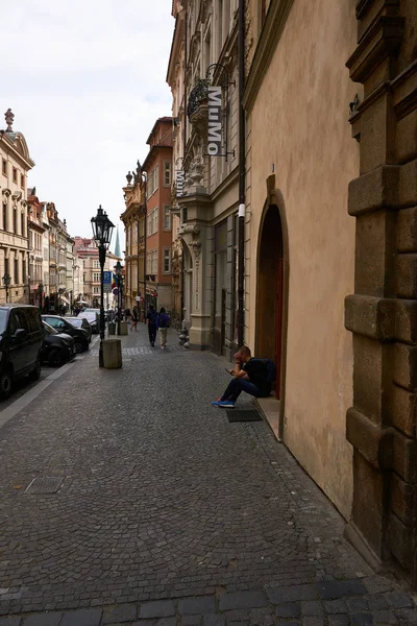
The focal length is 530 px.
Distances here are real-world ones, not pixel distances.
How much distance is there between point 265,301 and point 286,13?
4.57 m

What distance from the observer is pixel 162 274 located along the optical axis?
142 feet

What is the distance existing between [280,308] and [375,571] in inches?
223

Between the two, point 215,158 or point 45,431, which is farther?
point 215,158

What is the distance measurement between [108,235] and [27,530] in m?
11.9

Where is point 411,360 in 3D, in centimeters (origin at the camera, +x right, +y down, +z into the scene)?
(127, 30, 329)

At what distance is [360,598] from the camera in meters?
3.34

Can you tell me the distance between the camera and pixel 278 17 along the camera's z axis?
718cm

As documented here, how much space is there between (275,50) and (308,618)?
7.36m

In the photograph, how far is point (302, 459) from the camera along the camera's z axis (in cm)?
580

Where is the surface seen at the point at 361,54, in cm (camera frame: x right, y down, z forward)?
(110, -186, 380)

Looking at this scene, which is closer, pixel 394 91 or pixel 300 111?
pixel 394 91

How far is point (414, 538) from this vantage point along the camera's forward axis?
10.9 ft

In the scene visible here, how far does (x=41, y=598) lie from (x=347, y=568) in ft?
6.85

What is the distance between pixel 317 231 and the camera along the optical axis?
530cm

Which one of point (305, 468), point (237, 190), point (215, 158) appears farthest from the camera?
point (215, 158)

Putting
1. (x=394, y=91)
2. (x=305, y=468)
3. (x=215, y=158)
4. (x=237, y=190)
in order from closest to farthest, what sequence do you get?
(x=394, y=91) → (x=305, y=468) → (x=237, y=190) → (x=215, y=158)

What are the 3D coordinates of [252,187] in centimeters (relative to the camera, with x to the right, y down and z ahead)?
(90, -254, 1066)

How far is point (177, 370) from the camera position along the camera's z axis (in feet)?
44.3

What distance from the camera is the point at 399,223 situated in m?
3.45

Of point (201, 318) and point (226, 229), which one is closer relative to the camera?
point (226, 229)

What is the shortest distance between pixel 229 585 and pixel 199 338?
51.8 ft

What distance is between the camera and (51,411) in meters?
8.91
